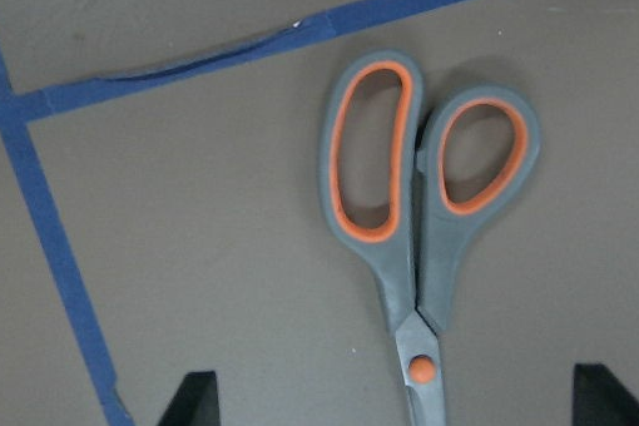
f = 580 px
From the end effector fingertips to the handle at [384, 246] it is 0.054 m.
